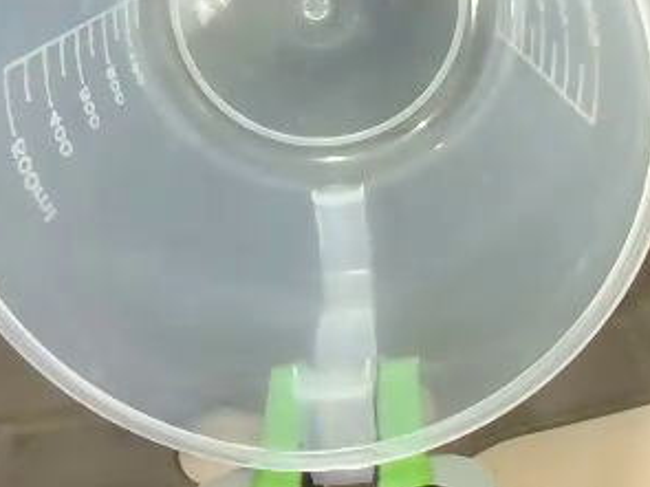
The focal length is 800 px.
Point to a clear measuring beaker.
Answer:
[291, 98]

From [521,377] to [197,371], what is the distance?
5.1 centimetres

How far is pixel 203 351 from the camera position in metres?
0.132

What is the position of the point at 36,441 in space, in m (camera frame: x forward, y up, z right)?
(0.265, -0.071, -0.101)

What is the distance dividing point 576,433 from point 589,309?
0.593ft

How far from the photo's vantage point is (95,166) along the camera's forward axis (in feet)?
0.456

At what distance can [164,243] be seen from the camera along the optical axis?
0.149 metres

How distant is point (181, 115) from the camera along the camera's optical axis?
184 mm

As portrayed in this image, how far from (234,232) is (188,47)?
2.16 inches

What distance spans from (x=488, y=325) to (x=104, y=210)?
0.225ft

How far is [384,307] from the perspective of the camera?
149 mm

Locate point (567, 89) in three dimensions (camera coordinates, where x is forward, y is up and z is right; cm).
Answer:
(12.8, 2.5, 4.1)

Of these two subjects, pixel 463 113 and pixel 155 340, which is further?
pixel 463 113

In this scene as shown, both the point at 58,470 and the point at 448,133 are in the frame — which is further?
the point at 58,470

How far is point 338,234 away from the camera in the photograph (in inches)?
7.03

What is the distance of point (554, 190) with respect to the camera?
13.0 cm

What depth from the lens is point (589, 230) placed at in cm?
11.4

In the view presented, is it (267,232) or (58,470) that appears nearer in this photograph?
(267,232)
